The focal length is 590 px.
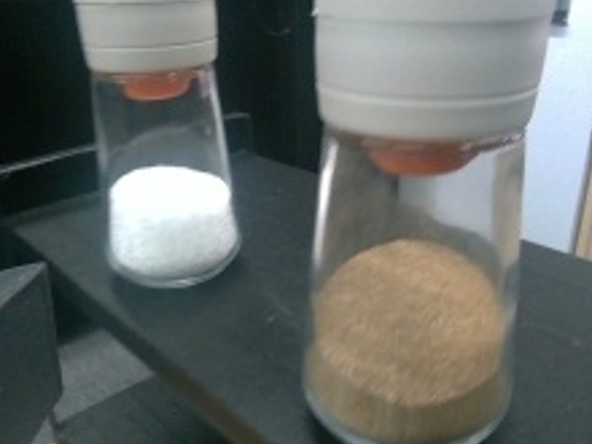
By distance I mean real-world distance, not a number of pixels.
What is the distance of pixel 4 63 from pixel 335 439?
123.2 cm

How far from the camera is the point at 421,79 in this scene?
5.37 inches

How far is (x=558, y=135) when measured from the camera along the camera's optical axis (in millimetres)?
1403

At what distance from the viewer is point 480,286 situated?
16.6cm

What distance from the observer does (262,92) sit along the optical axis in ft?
5.324

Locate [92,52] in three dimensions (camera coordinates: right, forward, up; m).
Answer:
(-0.085, 0.246, 0.071)

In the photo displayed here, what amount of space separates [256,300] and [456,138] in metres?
0.155

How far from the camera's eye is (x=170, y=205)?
0.271 metres

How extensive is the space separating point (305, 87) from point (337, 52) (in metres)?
1.471

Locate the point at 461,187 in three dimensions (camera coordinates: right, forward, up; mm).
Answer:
(43, 152, 9)

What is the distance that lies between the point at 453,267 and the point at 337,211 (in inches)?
1.40

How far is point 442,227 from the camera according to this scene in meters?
0.156

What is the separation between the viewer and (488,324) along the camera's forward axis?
0.172 metres

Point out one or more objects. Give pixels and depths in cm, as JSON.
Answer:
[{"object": "brown shaker", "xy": [418, 203], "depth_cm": 15.4}, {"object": "white shaker", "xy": [162, 122], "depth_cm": 25.6}]

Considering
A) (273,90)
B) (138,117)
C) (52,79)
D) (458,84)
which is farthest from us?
(273,90)

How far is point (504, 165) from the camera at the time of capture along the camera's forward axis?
155 mm

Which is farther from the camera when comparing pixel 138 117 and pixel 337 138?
pixel 138 117

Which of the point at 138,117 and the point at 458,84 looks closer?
the point at 458,84
